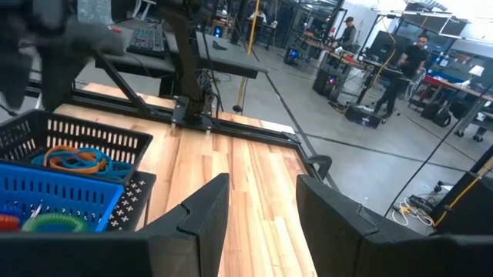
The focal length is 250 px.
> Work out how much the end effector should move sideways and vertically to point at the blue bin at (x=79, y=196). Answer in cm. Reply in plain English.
18cm to the left and 9cm down to line up with the blue bin at (x=79, y=196).
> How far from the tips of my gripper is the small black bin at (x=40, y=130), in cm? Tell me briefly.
That's about 36cm.
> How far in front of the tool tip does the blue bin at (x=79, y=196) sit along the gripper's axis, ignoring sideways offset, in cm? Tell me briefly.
The blue bin at (x=79, y=196) is 12cm ahead.
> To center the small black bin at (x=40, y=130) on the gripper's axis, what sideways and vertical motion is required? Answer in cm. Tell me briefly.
Move 28cm to the left and 5cm down.
